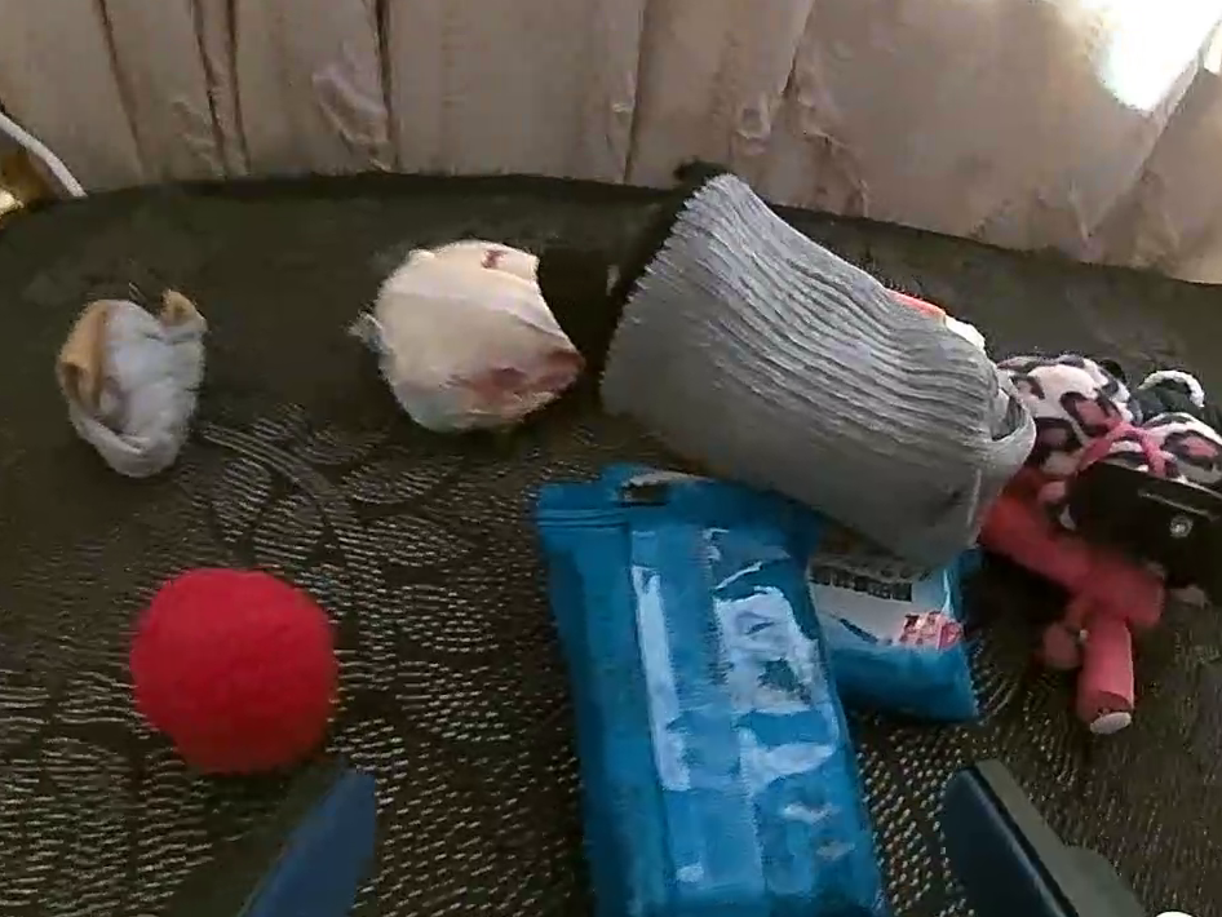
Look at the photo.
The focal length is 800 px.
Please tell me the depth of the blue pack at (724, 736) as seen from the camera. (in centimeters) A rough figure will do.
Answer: 13 centimeters
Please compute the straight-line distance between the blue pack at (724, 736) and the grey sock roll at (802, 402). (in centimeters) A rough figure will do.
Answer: 6 centimeters
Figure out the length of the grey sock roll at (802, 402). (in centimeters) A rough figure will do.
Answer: 8 centimeters
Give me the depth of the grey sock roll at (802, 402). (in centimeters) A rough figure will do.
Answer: 14 centimeters
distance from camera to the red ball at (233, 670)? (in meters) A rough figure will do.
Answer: 0.12 meters
